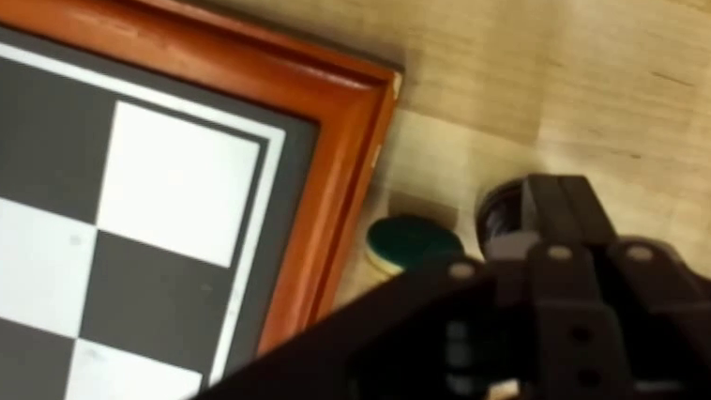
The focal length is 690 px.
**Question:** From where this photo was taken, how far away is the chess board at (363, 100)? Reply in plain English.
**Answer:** It's about 18.8 centimeters away.

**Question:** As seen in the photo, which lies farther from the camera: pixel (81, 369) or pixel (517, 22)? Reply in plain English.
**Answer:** It would be pixel (81, 369).

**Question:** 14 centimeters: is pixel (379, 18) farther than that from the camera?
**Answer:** yes

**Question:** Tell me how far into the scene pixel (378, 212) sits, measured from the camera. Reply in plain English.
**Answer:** 21.7 centimeters or so.

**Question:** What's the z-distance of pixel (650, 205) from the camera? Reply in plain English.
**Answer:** 20.4 centimeters, roughly.

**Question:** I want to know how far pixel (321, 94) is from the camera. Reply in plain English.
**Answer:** The depth is 18.8 centimeters.

